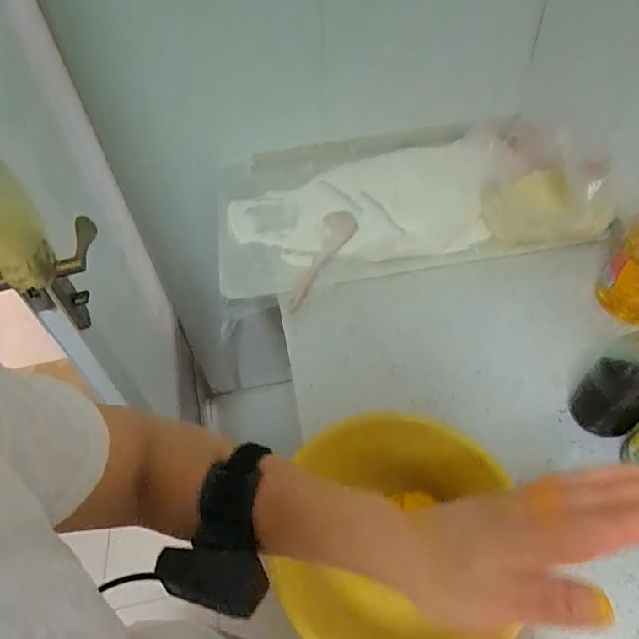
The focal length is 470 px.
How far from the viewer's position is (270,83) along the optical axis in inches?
24.07

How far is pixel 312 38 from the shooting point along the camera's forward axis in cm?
57.4

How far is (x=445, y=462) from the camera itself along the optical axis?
1.515ft

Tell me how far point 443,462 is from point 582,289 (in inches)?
18.11

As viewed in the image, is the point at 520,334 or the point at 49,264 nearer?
the point at 49,264

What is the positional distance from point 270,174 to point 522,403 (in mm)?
735

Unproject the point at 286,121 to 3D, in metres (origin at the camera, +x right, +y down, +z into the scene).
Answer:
(-0.059, -0.348, 0.828)

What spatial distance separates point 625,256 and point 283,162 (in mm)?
676

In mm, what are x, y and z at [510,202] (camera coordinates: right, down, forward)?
(346, -212, 851)

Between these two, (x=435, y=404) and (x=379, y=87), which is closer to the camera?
(x=435, y=404)

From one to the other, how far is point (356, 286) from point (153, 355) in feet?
2.80

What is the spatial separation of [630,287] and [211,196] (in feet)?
2.56

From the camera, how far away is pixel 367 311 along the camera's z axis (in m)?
0.73

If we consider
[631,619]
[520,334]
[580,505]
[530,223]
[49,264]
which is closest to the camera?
[580,505]

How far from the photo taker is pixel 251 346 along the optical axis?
1.47 m

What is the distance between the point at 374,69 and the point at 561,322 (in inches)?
20.69

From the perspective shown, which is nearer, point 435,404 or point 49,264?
point 49,264

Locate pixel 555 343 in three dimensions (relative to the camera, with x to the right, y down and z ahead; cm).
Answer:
(34.7, 3.5, 68.9)

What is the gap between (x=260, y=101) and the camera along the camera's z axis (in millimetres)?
665

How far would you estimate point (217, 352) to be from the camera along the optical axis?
1.46 metres

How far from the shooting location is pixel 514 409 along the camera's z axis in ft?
2.01

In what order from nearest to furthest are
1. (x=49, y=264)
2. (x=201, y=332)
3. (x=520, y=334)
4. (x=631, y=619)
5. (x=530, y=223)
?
(x=631, y=619)
(x=49, y=264)
(x=520, y=334)
(x=530, y=223)
(x=201, y=332)

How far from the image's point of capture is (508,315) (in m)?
0.73
